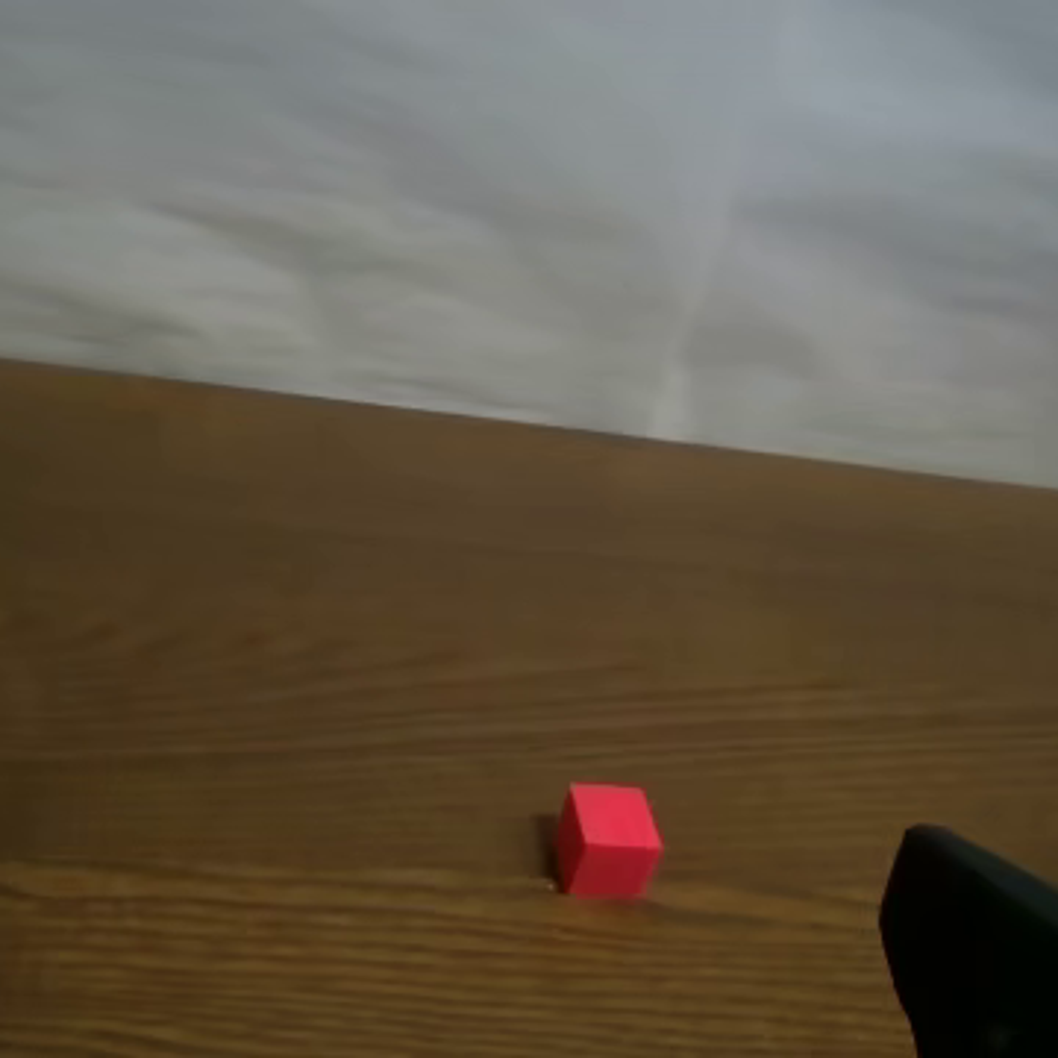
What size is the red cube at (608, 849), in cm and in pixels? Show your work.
True size ≈ 3.6 cm
Edges: (608, 786), (608, 897)
Apparent size = 897 − 786 = 111 px
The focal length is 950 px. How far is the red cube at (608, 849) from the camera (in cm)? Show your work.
Distance = focal length × true size ÷ apparent size = 950 × 3.6 ÷ 111 = 30.8 cm
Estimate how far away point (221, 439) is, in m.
0.562
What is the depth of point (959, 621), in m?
0.525
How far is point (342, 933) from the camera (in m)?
0.288
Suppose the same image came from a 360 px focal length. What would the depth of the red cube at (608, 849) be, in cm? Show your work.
Distance = focal length × true size ÷ apparent size = 360 × 3.6 ÷ 111 = 11.7 cm
